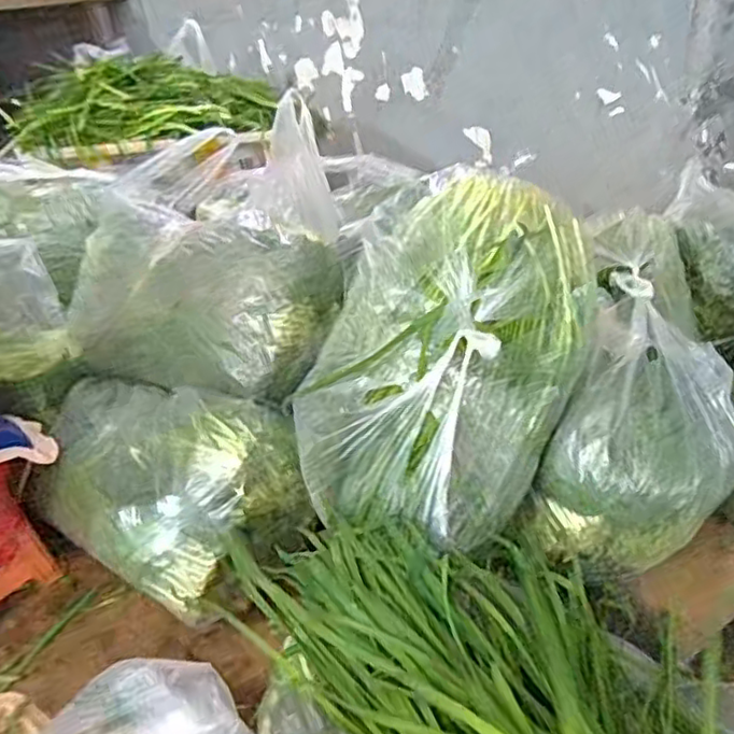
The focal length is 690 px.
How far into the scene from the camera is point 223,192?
137.9 cm

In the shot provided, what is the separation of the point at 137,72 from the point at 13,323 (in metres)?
0.688

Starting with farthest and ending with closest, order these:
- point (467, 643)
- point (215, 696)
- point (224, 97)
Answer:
point (224, 97) → point (467, 643) → point (215, 696)

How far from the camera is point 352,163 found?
147.1 cm

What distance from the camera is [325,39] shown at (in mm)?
1892

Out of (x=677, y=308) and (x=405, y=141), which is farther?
(x=405, y=141)

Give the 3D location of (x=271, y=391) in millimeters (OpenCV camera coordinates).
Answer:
(-140, 37, 1045)

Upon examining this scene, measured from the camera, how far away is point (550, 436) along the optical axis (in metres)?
0.799

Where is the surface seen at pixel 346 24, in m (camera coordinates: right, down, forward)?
(-0.049, -0.882, 1.844)

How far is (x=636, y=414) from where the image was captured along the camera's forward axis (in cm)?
76.5

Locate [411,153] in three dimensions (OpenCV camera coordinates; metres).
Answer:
(0.127, -0.585, 1.926)

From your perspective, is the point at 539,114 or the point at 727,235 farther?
the point at 539,114

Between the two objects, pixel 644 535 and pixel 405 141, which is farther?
pixel 405 141

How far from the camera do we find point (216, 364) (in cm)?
106.6

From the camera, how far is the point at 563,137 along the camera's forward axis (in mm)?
1652

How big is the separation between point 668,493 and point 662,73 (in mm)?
1083

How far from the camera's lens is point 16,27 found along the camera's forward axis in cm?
237.8

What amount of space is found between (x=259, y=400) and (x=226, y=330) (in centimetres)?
11.9

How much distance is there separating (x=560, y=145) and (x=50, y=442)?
1284mm

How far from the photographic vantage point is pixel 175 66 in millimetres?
1681

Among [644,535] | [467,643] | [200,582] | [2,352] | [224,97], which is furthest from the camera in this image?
[224,97]

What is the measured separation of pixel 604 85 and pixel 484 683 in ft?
4.584

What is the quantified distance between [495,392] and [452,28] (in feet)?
4.133
